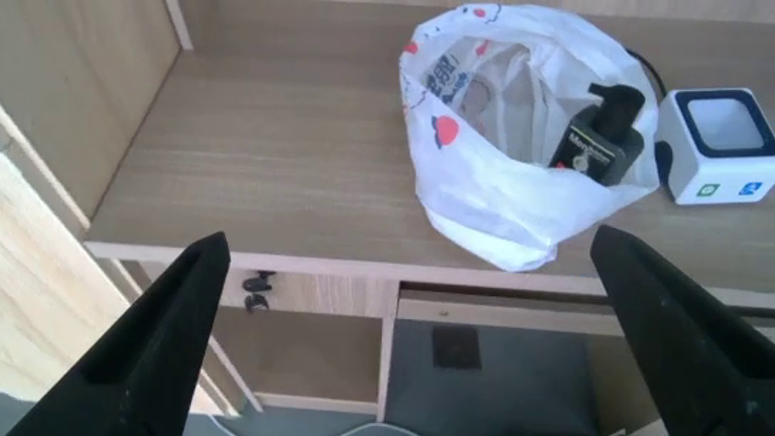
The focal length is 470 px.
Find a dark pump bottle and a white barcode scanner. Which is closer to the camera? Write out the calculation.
Dark pump bottle: pixel (599, 136), depth ≈ 41.1 cm
White barcode scanner: pixel (721, 143), depth ≈ 46.8 cm
Depths: 41.1 < 46.8
Closer to the camera: dark pump bottle
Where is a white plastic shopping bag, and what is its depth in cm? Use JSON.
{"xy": [515, 136], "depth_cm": 54.3}
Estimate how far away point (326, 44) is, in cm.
64.7
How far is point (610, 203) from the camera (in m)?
0.424
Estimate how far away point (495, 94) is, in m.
0.577
